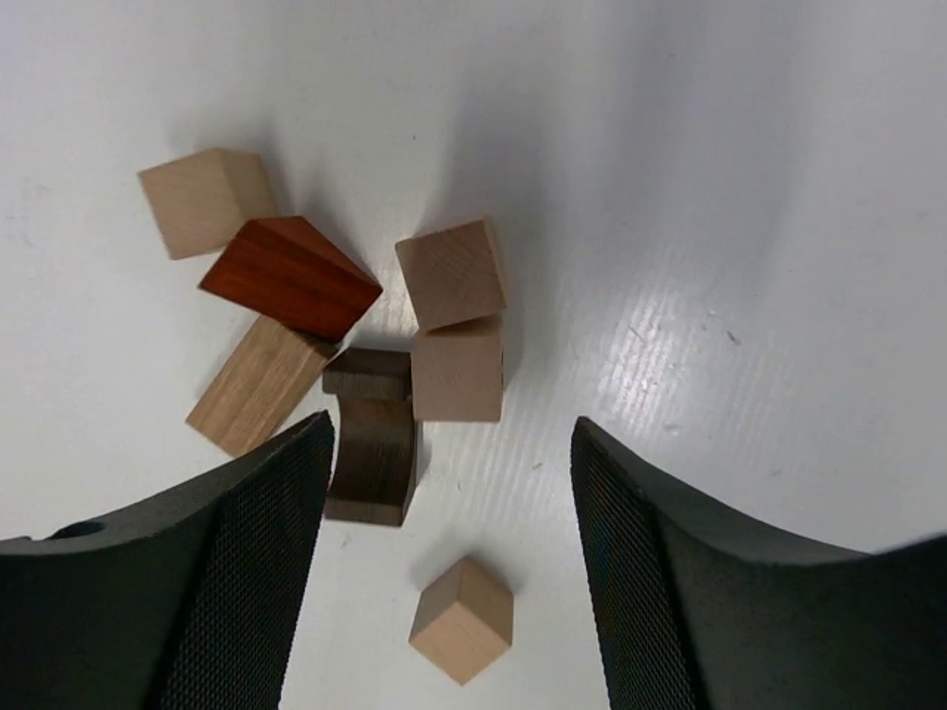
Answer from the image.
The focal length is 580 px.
<question>Which side should the reddish-brown wedge near (292, 277) be moved toward, right or left in this photo, to come in line with the gripper? Answer in JSON.</question>
<answer>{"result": "right"}</answer>
<question>In this gripper-camera shot, is the lone tan cube near (462, 619) positioned more than 14 centimeters from the fingertips, measured point to point? Answer in JSON.</question>
<answer>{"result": false}</answer>
<question>If the robot moves its gripper to the right, does the gripper move away from the tan plank near (258, 385)? Answer in JSON.</question>
<answer>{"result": true}</answer>
<question>As seen in the frame, on which horizontal side of the fingertips is the dark brown arch block near (373, 435)? Answer in JSON.</question>
<answer>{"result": "left"}</answer>
<question>For reaching the dark brown arch block near (373, 435), does the reddish-brown wedge near (292, 277) go up or down in the picture? Answer in JSON.</question>
<answer>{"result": "down"}</answer>
